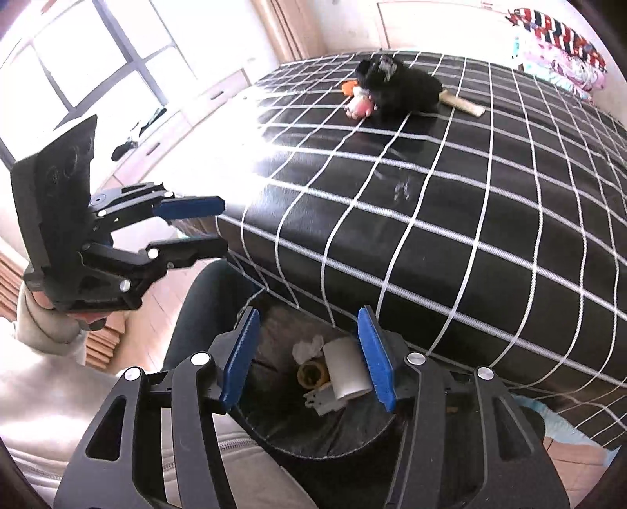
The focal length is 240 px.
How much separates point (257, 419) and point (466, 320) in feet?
0.877

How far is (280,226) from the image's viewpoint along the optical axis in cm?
20.8

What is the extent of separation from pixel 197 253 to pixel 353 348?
281mm

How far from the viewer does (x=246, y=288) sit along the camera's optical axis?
44.1 centimetres

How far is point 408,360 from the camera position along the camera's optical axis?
0.251 feet

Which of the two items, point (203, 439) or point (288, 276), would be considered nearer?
point (203, 439)

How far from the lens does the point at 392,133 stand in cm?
21.9

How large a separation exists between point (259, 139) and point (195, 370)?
30.8cm

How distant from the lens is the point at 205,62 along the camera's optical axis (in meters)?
1.347

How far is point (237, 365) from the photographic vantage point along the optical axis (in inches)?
3.20

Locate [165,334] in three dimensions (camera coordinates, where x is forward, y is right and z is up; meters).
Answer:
(1.083, -0.809, -0.428)

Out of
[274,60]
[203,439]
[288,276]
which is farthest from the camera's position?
[274,60]

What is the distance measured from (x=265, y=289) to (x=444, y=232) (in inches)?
9.19

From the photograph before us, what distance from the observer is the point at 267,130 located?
0.309 meters

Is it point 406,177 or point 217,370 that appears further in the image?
point 406,177

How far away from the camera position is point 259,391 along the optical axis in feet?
0.986

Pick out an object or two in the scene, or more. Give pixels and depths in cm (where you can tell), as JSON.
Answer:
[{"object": "crumpled white tissue", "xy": [308, 348], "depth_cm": 37.9}, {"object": "white paper roll", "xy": [347, 368], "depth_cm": 32.3}, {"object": "light sleeve", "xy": [42, 325]}, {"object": "brownish tape ring", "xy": [311, 373]}]

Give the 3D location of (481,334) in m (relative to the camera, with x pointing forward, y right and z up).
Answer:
(0.120, 0.107, -0.050)
